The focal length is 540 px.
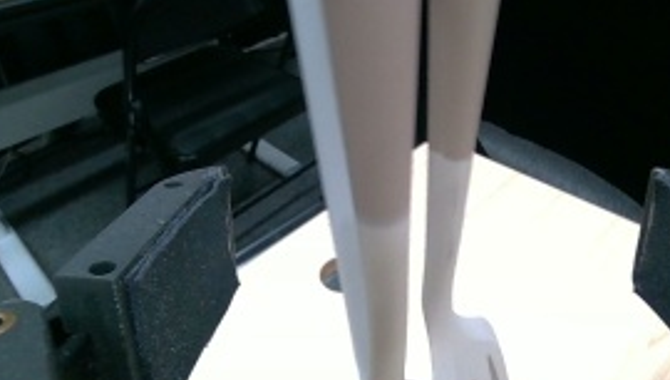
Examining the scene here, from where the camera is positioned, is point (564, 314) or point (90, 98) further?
point (90, 98)

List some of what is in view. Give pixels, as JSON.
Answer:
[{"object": "spatula", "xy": [472, 98]}, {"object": "spoon", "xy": [370, 88]}]

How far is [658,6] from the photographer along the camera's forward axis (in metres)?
1.043

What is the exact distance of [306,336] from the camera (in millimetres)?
473

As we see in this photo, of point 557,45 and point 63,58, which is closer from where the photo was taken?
point 557,45

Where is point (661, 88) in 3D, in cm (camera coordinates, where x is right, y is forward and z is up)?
(72.7, 112.2, 22.8)

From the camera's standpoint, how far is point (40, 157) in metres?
1.924

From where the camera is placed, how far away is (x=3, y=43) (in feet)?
5.240

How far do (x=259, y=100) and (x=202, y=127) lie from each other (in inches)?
5.96

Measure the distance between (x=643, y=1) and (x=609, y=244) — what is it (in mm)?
792

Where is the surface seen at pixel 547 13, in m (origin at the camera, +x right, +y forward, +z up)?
(0.515, 1.256, 0.428)

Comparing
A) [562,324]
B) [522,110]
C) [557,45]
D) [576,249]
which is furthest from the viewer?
[522,110]

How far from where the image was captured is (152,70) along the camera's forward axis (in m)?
1.377

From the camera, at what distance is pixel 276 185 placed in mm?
1669

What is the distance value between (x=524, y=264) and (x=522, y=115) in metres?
1.058

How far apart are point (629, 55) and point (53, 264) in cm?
153.1

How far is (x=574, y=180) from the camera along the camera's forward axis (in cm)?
139.8

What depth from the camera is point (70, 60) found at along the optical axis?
1.693 metres
